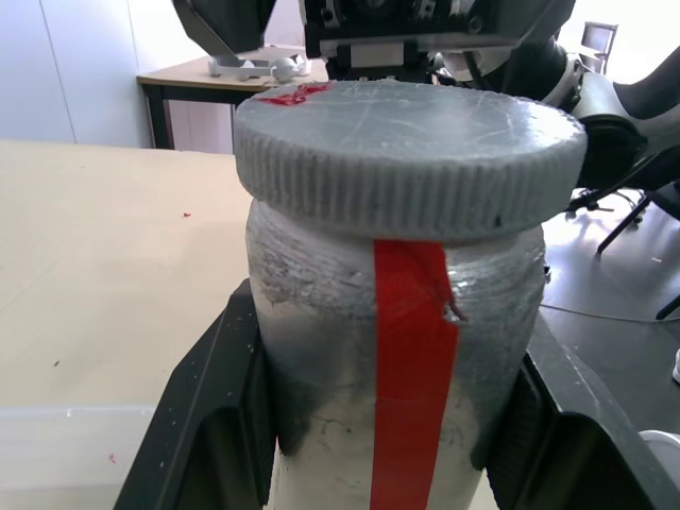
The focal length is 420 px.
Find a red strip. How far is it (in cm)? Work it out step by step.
Position in the image: (426, 366)
Edge pixels: (377, 375), (451, 376)
Apparent size = √((451 − 377)² + (376 − 375)²) = 74 px
True size ≈ 1.0 cm
Distance from the camera = focal length × true size / apparent size = 420 × 1.0 / 74 = 5.7 cm
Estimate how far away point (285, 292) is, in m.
0.06
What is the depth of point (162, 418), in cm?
5.8
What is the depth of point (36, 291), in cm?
33.5
